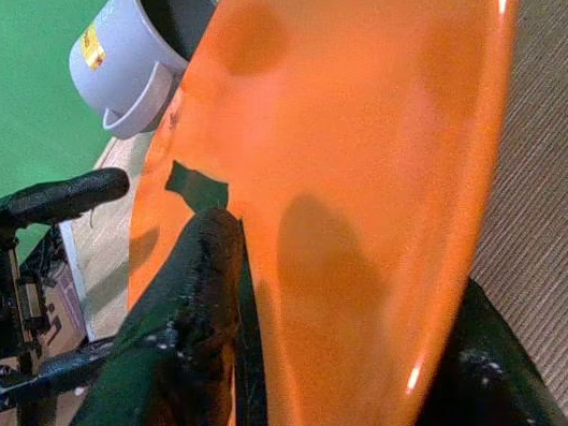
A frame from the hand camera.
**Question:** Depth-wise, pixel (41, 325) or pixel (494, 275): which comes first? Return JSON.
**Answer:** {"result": "pixel (494, 275)"}

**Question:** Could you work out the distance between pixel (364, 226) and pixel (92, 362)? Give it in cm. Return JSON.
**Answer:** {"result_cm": 16.8}

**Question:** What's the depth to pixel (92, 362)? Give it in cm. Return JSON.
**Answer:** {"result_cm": 19.8}

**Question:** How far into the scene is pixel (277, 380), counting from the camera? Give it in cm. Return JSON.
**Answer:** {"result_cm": 8.6}

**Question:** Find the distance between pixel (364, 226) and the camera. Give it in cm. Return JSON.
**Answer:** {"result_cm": 8.1}

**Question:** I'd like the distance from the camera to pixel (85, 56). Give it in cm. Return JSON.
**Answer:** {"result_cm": 23.9}

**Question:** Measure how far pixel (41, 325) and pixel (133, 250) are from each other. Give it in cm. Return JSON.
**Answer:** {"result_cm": 5.7}

